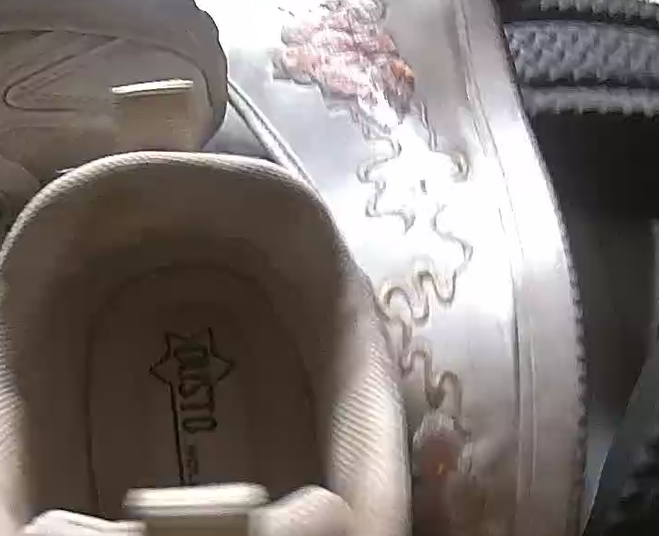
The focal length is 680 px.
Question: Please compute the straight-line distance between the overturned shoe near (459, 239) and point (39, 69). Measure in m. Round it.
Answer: 0.12 m

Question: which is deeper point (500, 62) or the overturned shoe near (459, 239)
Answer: point (500, 62)

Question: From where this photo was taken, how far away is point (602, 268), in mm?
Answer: 275 mm

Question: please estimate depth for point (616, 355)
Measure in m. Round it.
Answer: 0.25 m

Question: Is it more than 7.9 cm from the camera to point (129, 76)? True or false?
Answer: true

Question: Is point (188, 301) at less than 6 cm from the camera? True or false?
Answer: false

